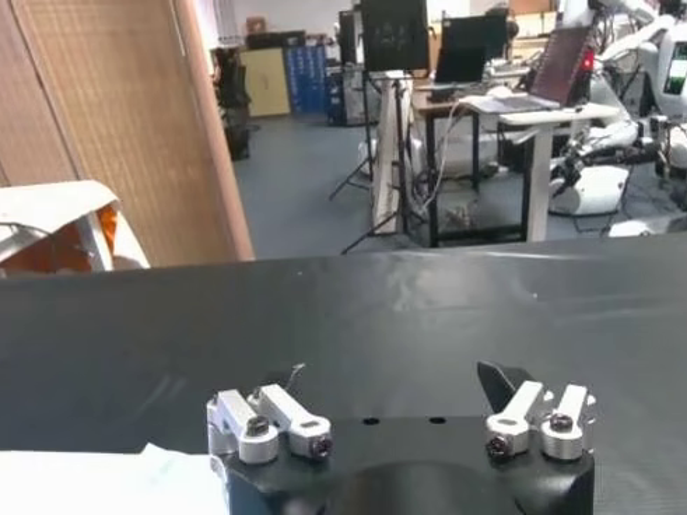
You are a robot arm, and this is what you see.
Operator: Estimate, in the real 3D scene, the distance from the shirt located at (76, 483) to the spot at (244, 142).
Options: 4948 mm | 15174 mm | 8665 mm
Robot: 4948 mm
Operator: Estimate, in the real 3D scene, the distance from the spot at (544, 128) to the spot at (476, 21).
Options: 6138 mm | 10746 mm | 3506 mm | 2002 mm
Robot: 2002 mm
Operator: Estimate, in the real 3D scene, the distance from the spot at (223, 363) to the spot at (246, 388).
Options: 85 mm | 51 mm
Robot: 51 mm
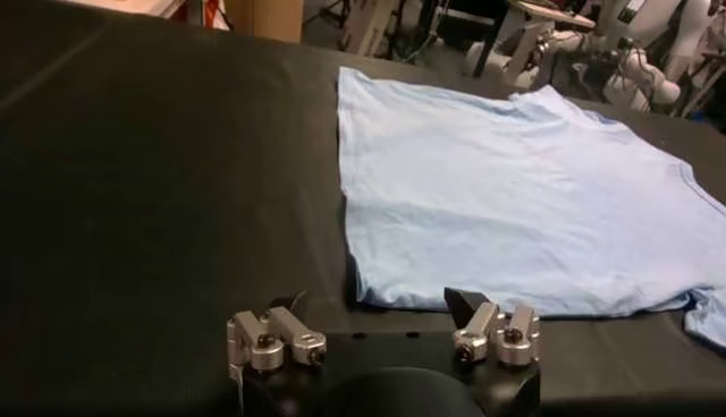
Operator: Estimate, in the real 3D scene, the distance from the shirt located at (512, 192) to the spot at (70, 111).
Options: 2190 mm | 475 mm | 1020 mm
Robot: 475 mm
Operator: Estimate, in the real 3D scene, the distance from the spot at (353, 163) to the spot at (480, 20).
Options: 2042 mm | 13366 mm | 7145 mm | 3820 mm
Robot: 3820 mm
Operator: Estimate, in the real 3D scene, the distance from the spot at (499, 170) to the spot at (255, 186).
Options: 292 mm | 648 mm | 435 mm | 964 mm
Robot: 292 mm
